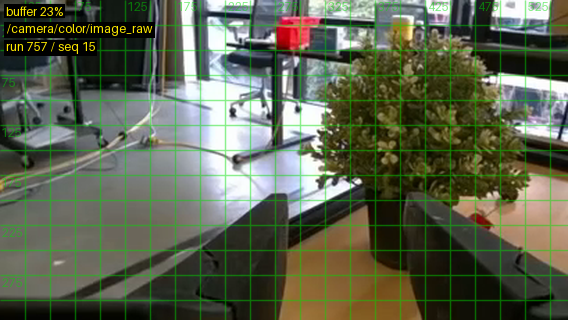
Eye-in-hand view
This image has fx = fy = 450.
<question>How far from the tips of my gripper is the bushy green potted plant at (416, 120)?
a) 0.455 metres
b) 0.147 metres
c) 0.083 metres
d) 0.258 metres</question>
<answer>d) 0.258 metres</answer>
